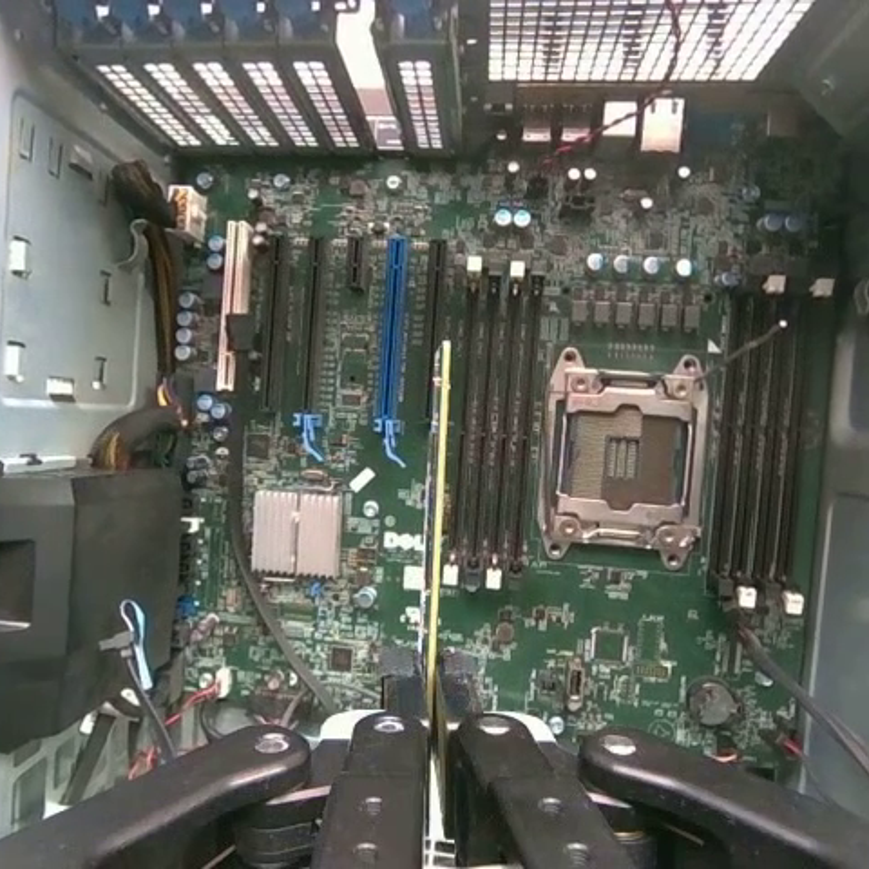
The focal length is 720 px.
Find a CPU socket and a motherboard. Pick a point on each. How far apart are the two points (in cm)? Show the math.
CPU socket: at (621, 469), depth ≈ 34.4 cm
Motherboard: at (625, 303), depth ≈ 34.3 cm
Difference across the image ≈ 8.0 cm
Depth difference = 34.4 − 34.3 = 0.1 cm
Total distance = √(difference across the image² + depth difference²) = √(8.0² + 0.1²) = 8.0 cm
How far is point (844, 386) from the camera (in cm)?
32.7
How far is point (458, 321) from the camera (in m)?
0.36
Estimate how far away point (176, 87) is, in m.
0.30
